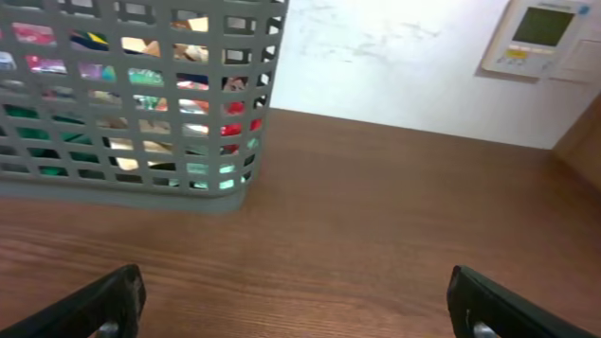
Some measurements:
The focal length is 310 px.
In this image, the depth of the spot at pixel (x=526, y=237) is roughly 412 millimetres.
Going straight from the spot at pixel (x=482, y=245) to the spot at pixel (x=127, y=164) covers 422 millimetres.
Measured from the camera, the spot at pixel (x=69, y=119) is 273 millimetres away.
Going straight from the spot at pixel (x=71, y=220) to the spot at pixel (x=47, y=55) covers 179 millimetres.
